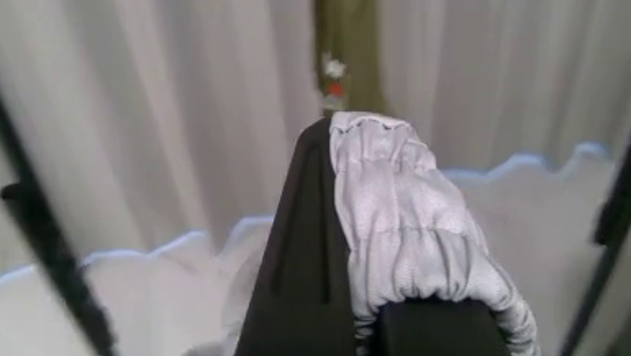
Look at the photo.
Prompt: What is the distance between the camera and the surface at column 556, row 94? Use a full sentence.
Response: From where the picture was taken, the surface at column 556, row 94 is about 145 centimetres away.

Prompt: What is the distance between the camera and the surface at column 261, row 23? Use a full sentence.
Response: From where the picture was taken, the surface at column 261, row 23 is about 111 centimetres away.

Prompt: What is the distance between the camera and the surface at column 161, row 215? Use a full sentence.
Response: From where the picture was taken, the surface at column 161, row 215 is about 140 centimetres away.

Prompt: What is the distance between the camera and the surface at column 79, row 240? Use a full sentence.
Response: From where the picture was taken, the surface at column 79, row 240 is about 138 centimetres away.

